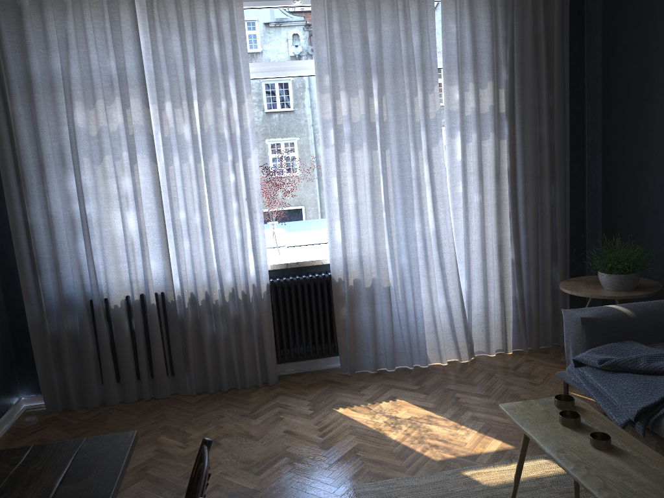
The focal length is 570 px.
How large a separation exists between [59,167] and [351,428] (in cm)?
243

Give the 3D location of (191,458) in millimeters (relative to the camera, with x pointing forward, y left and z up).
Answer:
(3125, 763, -1087)

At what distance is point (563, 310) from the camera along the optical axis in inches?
129

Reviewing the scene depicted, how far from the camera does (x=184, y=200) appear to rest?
3.78 meters

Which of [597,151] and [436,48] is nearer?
[436,48]

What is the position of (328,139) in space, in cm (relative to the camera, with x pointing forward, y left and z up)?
(389, 2, 81)

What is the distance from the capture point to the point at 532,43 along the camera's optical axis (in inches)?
157

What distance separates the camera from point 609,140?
4121mm

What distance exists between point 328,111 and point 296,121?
44 cm

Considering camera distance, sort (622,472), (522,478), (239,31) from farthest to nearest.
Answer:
(239,31) → (522,478) → (622,472)

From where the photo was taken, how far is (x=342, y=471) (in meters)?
2.87

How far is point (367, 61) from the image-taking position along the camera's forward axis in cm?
382

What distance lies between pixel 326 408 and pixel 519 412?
66.0 inches

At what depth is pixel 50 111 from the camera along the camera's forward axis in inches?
141

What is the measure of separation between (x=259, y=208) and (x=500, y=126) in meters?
1.78

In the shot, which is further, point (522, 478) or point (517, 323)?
point (517, 323)

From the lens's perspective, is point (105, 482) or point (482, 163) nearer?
point (105, 482)

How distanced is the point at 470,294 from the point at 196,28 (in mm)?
2600

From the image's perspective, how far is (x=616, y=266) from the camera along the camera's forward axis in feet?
11.6

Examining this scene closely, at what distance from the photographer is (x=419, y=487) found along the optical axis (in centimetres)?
267

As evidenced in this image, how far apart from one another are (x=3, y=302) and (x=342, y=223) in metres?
2.36

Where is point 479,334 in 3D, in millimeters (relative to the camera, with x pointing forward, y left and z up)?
(4308, -1105, -570)

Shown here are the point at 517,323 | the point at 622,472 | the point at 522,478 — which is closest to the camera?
the point at 622,472
